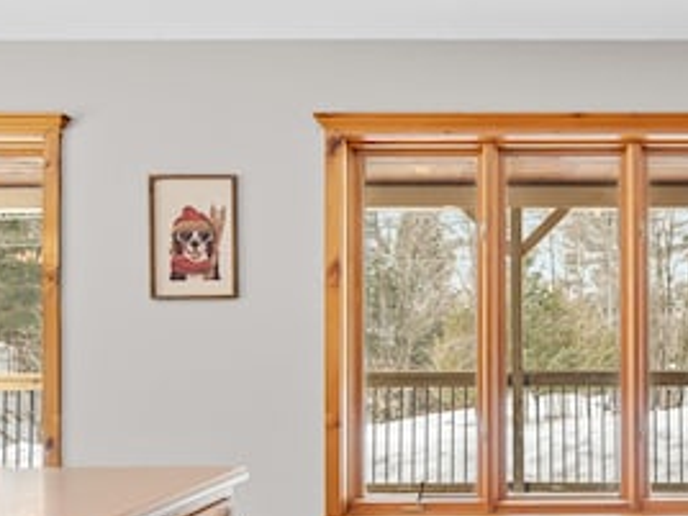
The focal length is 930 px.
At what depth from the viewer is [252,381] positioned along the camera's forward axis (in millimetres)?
3905

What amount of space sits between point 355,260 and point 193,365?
2.60 feet

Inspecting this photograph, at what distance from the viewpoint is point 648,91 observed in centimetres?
371

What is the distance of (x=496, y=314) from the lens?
3.85 m

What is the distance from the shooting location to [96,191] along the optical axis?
4.07 meters

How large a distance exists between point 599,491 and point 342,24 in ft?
7.19

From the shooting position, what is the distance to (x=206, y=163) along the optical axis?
4.00 m

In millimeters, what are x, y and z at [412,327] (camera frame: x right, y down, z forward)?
(298, 299, 3960)

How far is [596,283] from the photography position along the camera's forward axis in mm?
3848

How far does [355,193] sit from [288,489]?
1.26m

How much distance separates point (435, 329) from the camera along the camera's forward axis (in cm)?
395

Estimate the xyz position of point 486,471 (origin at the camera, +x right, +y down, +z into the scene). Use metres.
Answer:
(0.60, 0.89, 3.78)

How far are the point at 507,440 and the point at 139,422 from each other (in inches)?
59.8

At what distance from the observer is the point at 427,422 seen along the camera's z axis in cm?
392

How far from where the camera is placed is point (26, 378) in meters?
4.15

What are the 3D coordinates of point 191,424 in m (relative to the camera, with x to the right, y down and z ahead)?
(-0.61, 0.69, 3.92)

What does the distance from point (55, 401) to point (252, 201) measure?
1.15m

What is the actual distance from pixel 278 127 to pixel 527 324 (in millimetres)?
1324
